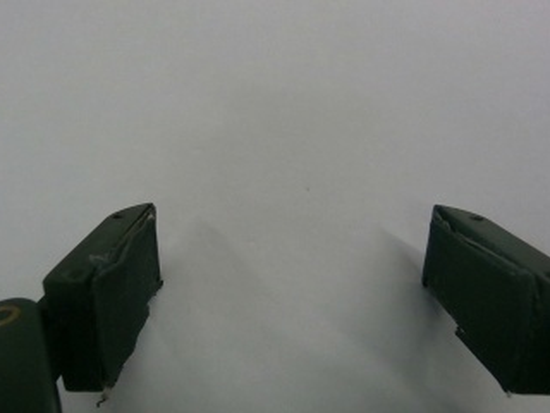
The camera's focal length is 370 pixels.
I'd like the distance from the camera to the point at (52, 45).
147 mm
Tell me the distance from the viewpoint to the point at (153, 184).
118 mm
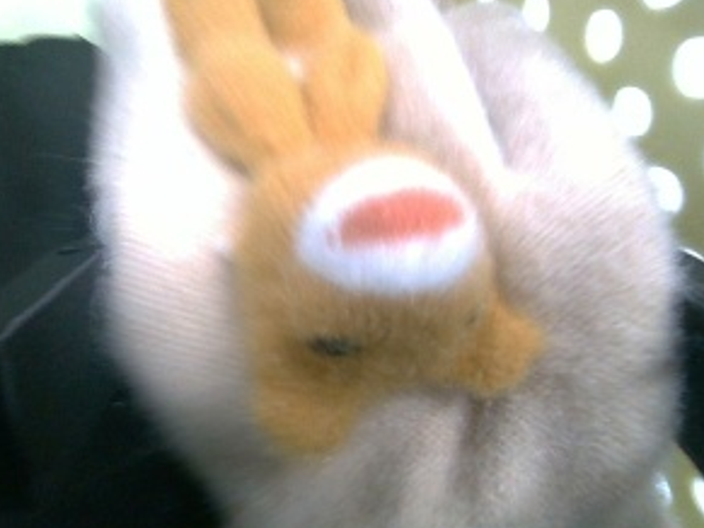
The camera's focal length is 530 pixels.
I'd like the distance from the camera to the point at (42, 204).
100 mm
Tell me the distance from the viewpoint to the point at (642, 359).
74 mm
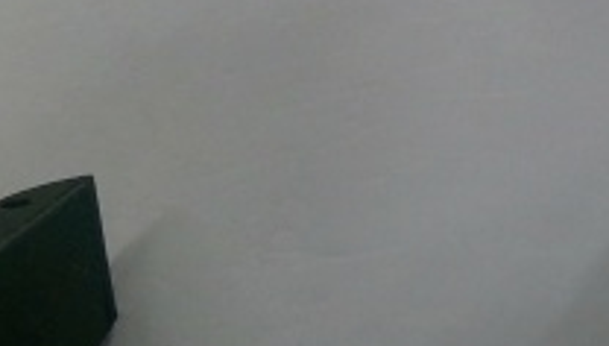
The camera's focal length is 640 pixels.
I'd like the distance from the camera to the point at (525, 115).
109 mm
Tell me the distance from the viewpoint to the point at (525, 329).
90 mm
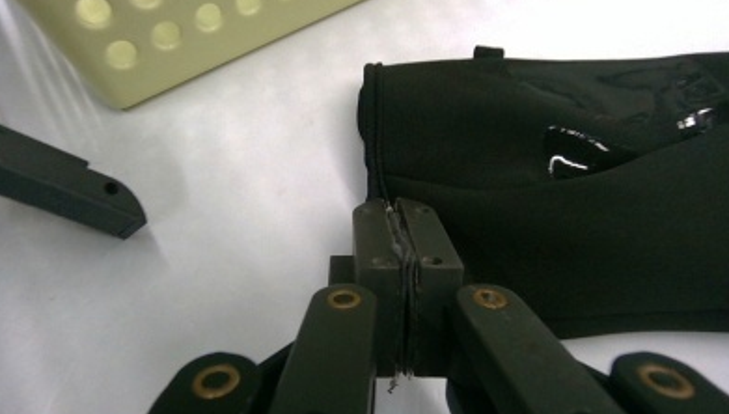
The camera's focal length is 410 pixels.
I'd like the distance from the camera to the point at (53, 30).
111 mm
Tell me the distance from the viewpoint to the point at (688, 66).
137 mm
